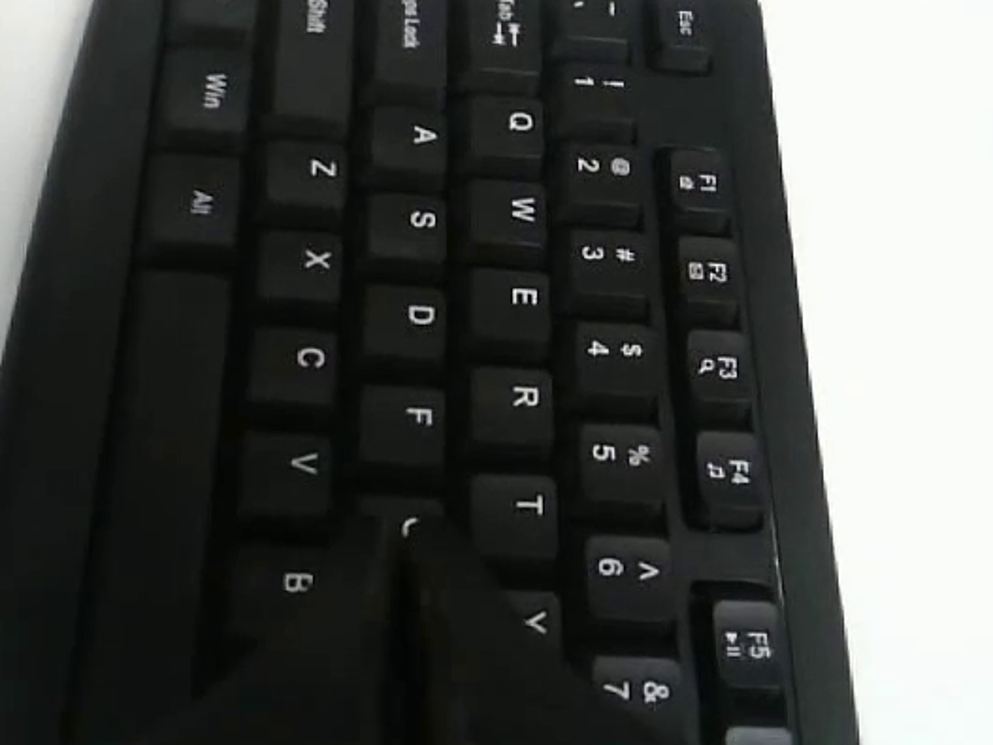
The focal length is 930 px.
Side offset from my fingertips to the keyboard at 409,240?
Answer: 0.3 cm right
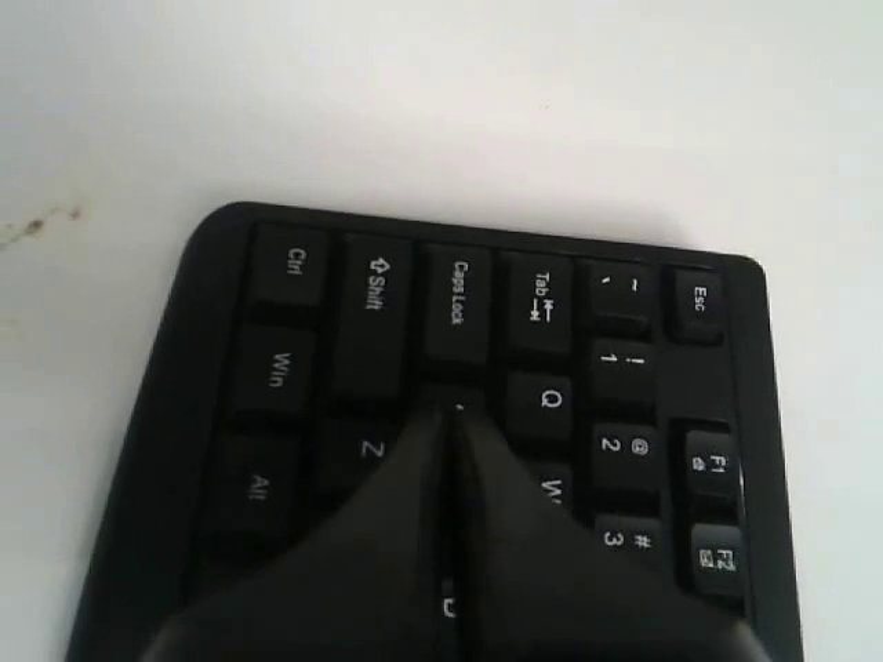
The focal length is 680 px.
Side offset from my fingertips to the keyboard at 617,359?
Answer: 3.9 cm right
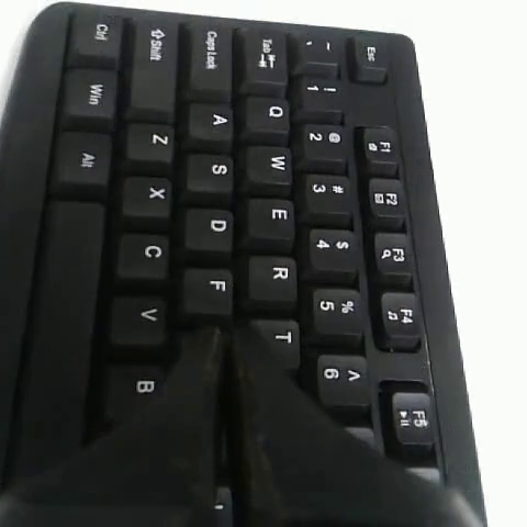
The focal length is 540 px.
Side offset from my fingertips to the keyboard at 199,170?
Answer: 0.7 cm left
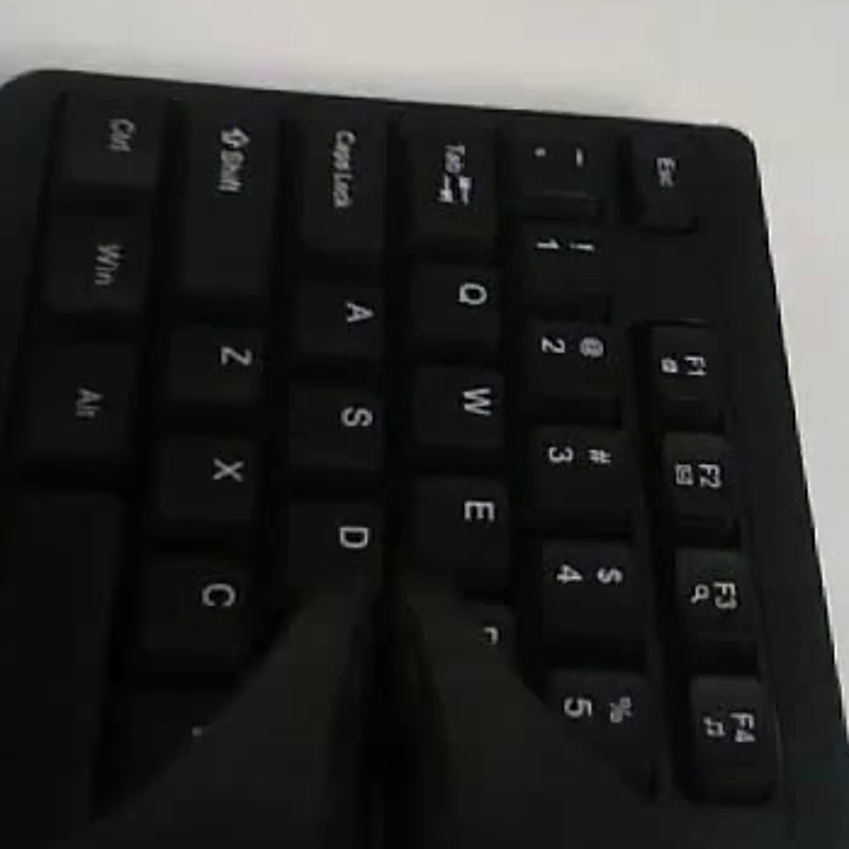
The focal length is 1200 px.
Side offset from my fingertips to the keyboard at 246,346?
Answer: 1.9 cm left
